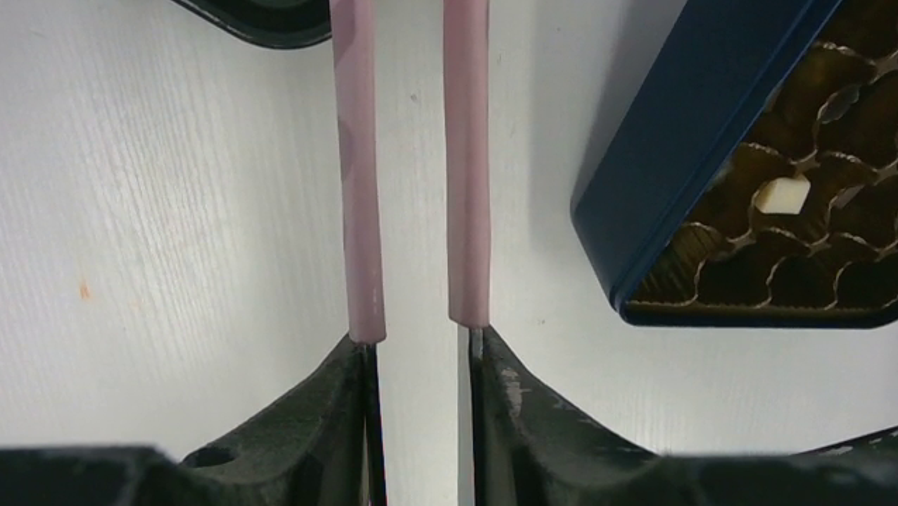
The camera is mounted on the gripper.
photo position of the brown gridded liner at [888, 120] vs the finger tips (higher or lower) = Higher.
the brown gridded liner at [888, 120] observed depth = 262 mm.
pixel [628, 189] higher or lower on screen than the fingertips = Higher.
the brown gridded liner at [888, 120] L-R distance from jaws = 201 mm to the right.
